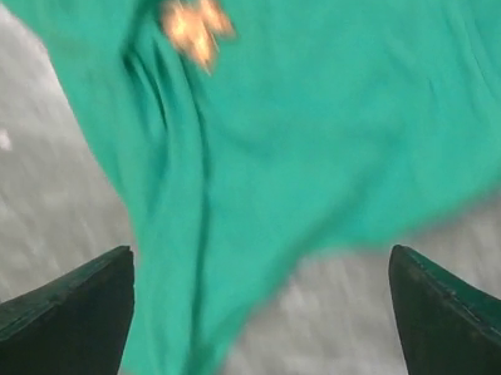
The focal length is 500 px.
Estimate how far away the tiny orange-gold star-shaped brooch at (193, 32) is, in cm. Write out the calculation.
Physical span ≈ 3.7 cm
Edges: (173, 45), (223, 14)
Apparent span = √((223 − 173)² + (45 − 14)²) = 59 px
Depth = focal length × physical span / apparent span = 500 × 3.7 / 59 = 31.4 cm
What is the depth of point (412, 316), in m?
0.126
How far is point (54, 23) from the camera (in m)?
0.302
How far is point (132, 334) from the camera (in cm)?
31.8
